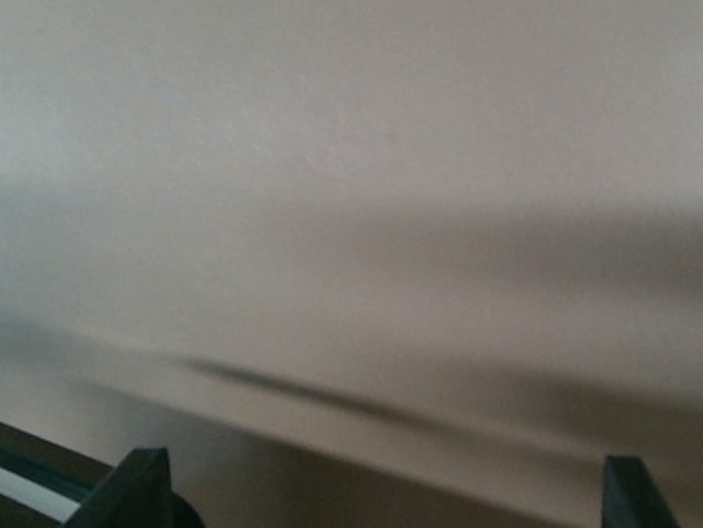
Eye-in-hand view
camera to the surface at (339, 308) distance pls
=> Approximately 35.9 centimetres.
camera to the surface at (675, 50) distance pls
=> Approximately 25.1 centimetres.
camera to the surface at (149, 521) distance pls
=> Approximately 14.9 centimetres.
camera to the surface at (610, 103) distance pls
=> Approximately 26.8 centimetres.
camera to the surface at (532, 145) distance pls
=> Approximately 28.9 centimetres.
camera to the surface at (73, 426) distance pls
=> Approximately 50.0 centimetres.
